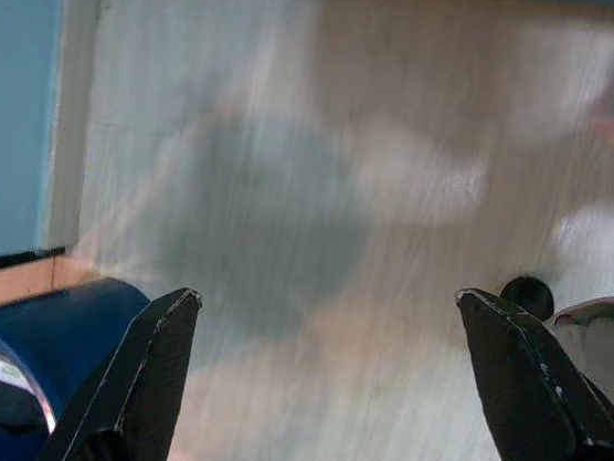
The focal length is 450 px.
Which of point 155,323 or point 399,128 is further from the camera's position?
point 399,128

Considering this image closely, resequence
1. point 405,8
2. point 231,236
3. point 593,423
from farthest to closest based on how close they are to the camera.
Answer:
point 231,236 → point 405,8 → point 593,423

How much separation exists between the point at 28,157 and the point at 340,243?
44.3cm

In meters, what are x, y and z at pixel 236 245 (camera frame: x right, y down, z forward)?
(-0.099, 0.022, 0.640)

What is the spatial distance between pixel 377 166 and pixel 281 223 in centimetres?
15.0

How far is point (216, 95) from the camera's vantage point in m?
0.62

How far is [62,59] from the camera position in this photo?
613 mm

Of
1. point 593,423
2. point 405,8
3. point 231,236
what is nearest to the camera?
point 593,423

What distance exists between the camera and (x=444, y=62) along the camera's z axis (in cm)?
55.1

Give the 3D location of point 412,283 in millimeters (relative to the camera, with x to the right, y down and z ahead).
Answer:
(136, 68, 588)

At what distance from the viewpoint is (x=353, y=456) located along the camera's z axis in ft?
2.07

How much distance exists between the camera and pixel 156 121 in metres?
0.64

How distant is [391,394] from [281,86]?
0.43m

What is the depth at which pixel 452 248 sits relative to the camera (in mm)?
574

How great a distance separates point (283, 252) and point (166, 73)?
0.986 feet

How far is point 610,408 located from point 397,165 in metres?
0.52

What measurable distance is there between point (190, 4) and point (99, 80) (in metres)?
0.17

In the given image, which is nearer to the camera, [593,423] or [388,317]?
[593,423]

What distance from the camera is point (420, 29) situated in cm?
55.1

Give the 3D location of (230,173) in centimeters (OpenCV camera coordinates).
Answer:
(-10.7, -8.0, 62.9)

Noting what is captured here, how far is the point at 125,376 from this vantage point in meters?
0.07

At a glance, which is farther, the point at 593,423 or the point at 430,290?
the point at 430,290

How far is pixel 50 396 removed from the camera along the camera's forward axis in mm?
407
